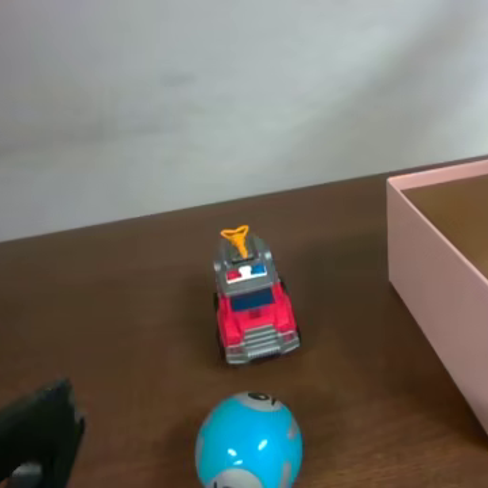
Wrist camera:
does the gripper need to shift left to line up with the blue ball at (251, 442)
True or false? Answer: True.
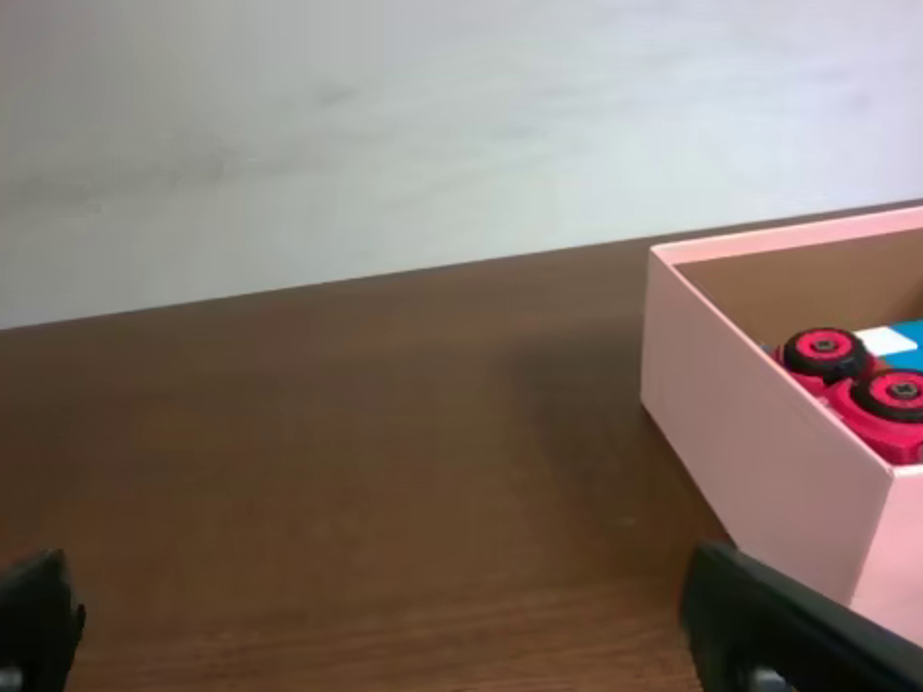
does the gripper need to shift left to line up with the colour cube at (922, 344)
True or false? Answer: False.
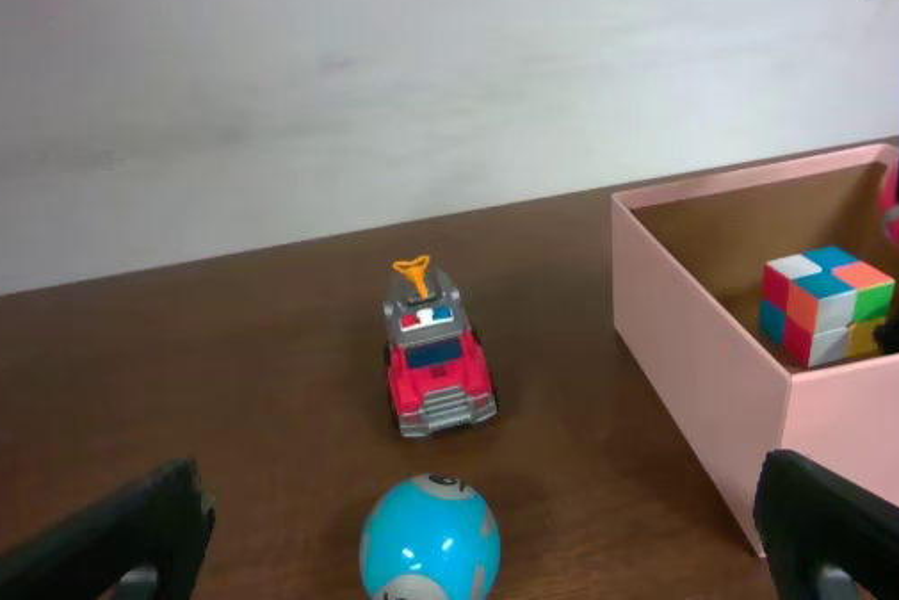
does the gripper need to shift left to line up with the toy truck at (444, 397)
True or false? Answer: True.
